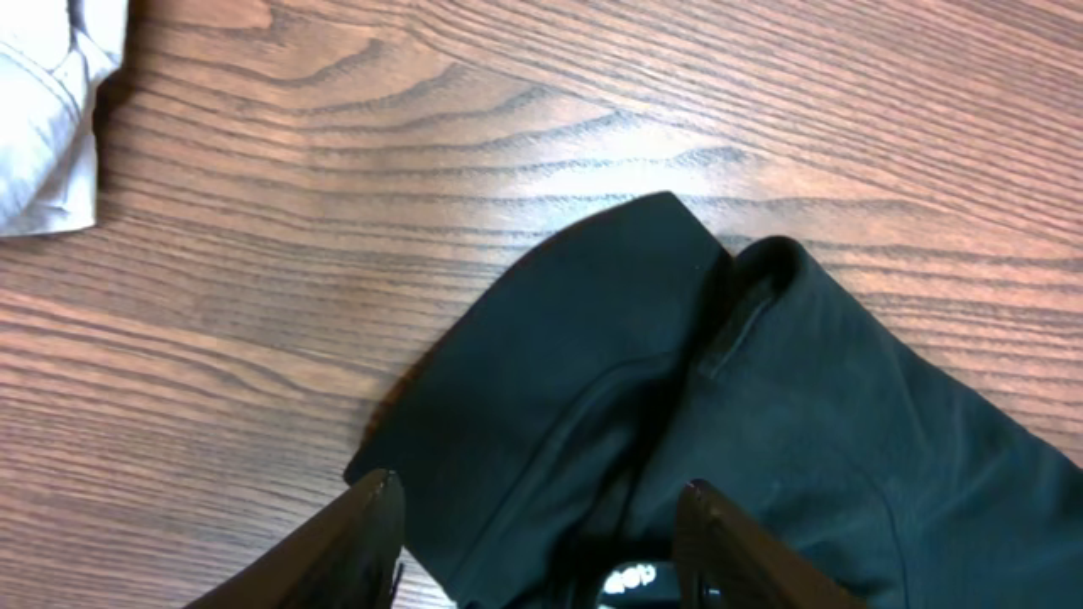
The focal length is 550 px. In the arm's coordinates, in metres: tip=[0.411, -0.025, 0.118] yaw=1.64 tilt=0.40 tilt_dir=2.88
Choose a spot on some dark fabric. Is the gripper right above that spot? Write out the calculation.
Dark fabric: at (652, 364)
Going straight down, the gripper lands at: (499, 368)
Gap right in the picture ~ 0.059 m
Gap up in the picture ~ 0.002 m
Picture right, in the arm's axes = (cos(yaw), sin(yaw)) = (cos(1.64), sin(1.64)) = (-0.069, 0.998)
Picture up, in the arm's axes = (-sin(yaw), cos(yaw)) = (-0.998, -0.069)
Move = gap right * picture right + gap up * picture up = 0.059 * (-0.069, 0.998) + 0.002 * (-0.998, -0.069) = (-0.006, 0.059) m
Goal = tip + move = (0.411, -0.025) + (-0.006, 0.059) = (0.405, 0.034) m
Distance to move = sqrt((-0.006)**2 + 0.059**2) = 0.059 m
Lined up (within 0.02 m)? 0.059 >= 0.02, so no
